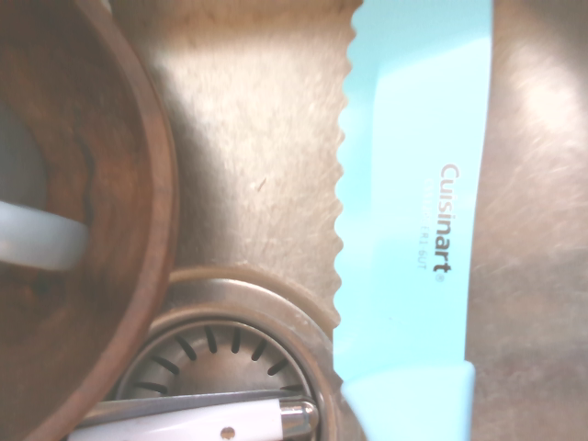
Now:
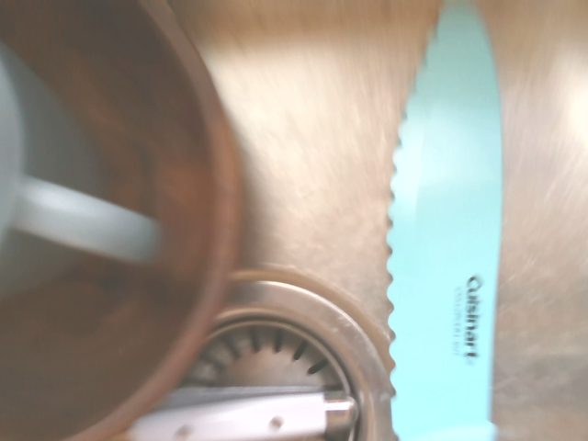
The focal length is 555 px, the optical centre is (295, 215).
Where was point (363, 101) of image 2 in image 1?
[317, 90]
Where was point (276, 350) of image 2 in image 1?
[234, 350]
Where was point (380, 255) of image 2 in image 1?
[336, 248]
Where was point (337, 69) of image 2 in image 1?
[290, 56]
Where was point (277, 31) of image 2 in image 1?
[226, 18]
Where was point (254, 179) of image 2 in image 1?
[205, 173]
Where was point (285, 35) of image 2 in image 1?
[234, 22]
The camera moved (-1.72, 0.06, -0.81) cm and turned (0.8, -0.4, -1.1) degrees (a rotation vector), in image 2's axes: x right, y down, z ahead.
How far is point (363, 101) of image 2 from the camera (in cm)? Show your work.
In image 1: (317, 90)
Lens distortion: small
With the camera's turn undone = (317, 90) rotated by (-0.8, 0.4, 1.1) degrees = (323, 99)
Parallax in x = 323 − 363 = -40 px
Pixels from centre = 323 − 295 = 28 px
Depth = (focal length × move right − pixels from centre × move ahead) ÷ parallax = (555 × (-1.72) − 28 × (-0.81)) ÷ (-40) = (-954.6 − (-22.68)) ÷ (-40) = -931.92 ÷ (-40) = 23.3 cm
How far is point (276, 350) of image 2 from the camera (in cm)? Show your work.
In image 1: (234, 350)
Lens distortion: small
With the camera's turn undone = (234, 350) rotated by (-0.8, 0.4, 1.1) degrees = (235, 357)
Parallax in x = 235 − 276 = -41 px
Pixels from centre = 235 − 295 = -60 px
Depth = (focal length × move right − pixels from centre × move ahead) ÷ parallax = (555 × (-1.72) − (-60) × (-0.81)) ÷ (-41) = (-954.6 − 48.6) ÷ (-41) = -1003.2 ÷ (-41) = 24.5 cm
